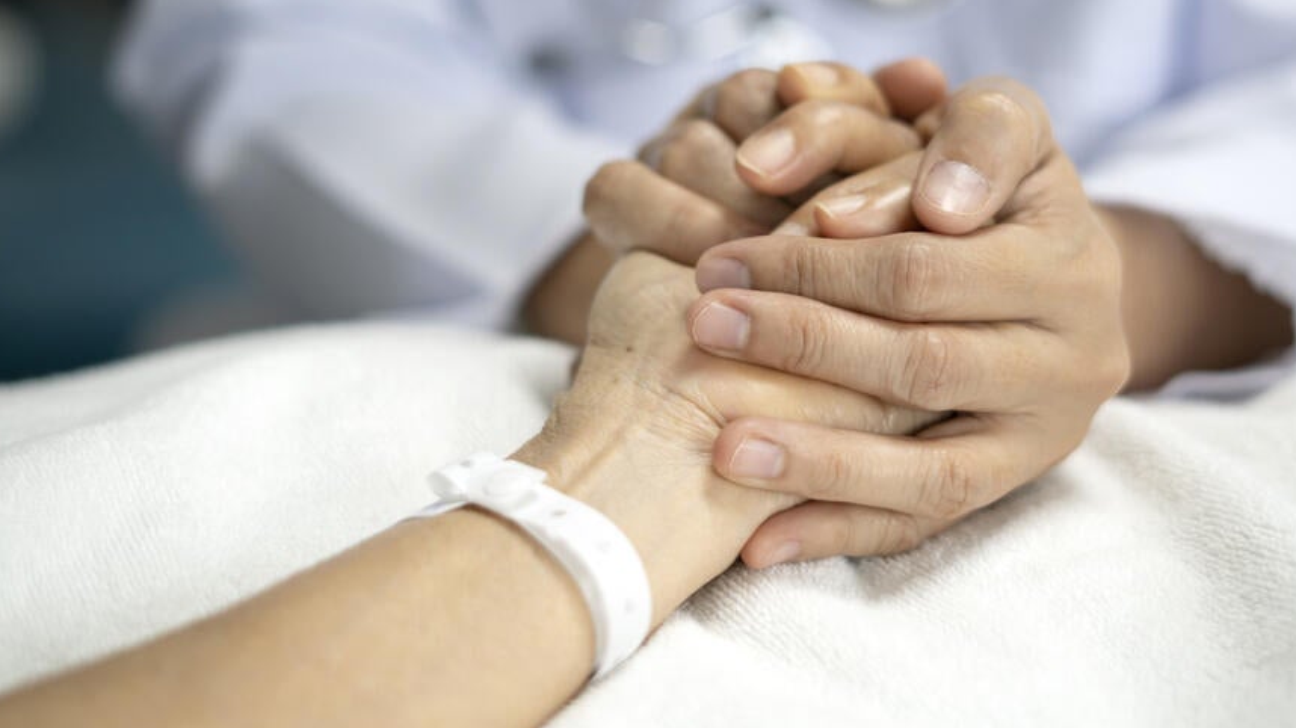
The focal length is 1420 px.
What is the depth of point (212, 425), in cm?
40.9
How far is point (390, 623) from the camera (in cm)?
33.4
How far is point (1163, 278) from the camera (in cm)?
51.3
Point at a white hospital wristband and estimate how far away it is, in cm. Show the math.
Position in the image: (562, 541)
Edge pixels: (461, 459), (647, 623)
Size in pixels = √((647 - 461)² + (623 - 459)²) = 248 px
Actual size ≈ 6.3 cm
Distance from the camera = focal length · actual size / size in pixels = 1420 · 6.3 / 248 = 36.1 cm
